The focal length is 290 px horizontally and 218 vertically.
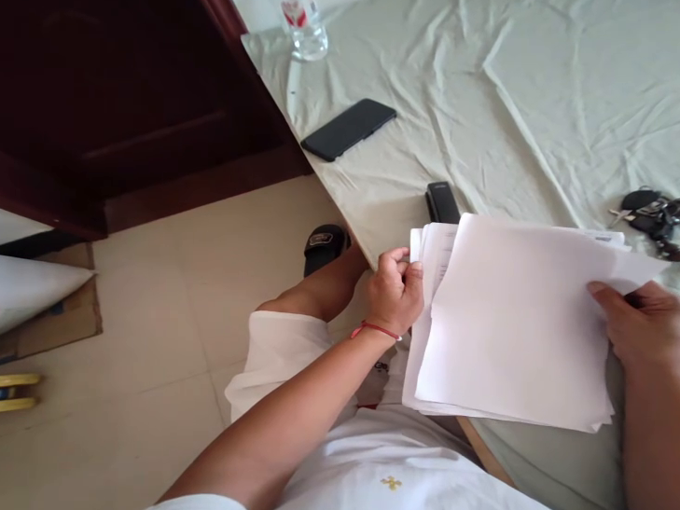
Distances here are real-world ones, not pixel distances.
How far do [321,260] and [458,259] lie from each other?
0.69 metres

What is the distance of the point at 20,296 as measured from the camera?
112.8 centimetres

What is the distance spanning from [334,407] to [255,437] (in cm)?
7.9

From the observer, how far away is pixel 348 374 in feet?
0.97

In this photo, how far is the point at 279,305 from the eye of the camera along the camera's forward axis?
0.55 m

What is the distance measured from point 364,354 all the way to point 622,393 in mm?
298

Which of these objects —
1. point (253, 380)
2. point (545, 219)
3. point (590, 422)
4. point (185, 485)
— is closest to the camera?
point (185, 485)

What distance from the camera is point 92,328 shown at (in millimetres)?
1155

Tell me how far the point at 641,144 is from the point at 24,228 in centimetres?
176.1

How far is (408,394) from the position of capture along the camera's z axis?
0.992 feet

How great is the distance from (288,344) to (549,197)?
0.50m

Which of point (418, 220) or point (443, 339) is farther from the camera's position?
point (418, 220)

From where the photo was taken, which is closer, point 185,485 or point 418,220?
point 185,485

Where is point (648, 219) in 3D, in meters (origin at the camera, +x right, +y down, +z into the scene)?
(0.409, -0.065, 0.355)

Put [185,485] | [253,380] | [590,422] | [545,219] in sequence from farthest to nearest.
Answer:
[253,380] → [545,219] → [590,422] → [185,485]

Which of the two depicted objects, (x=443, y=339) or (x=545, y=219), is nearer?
(x=443, y=339)

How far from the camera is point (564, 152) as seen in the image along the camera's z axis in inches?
17.24

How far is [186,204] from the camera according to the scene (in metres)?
1.41

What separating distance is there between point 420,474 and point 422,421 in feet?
0.61

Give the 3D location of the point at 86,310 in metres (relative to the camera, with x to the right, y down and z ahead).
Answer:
(-0.955, 0.286, 1.200)

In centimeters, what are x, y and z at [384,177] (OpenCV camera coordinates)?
(7.3, -15.8, 48.4)

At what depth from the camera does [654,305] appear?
25.1 centimetres

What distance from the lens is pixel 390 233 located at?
43.0 centimetres
